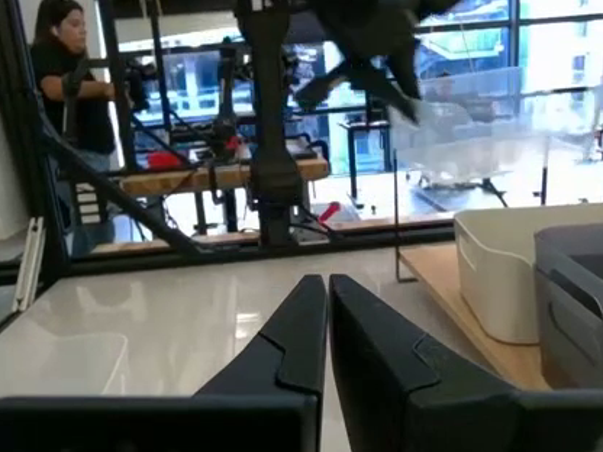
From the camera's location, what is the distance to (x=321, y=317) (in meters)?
0.08

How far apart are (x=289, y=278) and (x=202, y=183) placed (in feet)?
4.03

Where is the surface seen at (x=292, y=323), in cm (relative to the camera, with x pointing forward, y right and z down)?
(8.1, -0.2, 1.7)

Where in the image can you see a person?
(90, 115)

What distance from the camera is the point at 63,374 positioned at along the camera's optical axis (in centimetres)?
44.3

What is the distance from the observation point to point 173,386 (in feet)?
1.49

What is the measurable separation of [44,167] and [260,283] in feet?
1.28

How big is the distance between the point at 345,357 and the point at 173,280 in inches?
26.76

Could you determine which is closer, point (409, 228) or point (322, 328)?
point (322, 328)

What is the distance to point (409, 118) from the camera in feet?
1.49

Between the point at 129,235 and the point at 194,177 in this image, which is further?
the point at 194,177

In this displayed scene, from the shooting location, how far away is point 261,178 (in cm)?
72.2

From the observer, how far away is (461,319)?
0.46 meters

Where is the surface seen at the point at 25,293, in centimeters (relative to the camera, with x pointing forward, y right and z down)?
(69.6, -41.2, 10.0)

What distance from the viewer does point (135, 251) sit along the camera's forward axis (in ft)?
2.69

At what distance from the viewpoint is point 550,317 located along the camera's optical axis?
1.084ft

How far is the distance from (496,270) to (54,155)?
0.68 m

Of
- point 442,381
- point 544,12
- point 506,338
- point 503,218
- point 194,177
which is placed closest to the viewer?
point 442,381
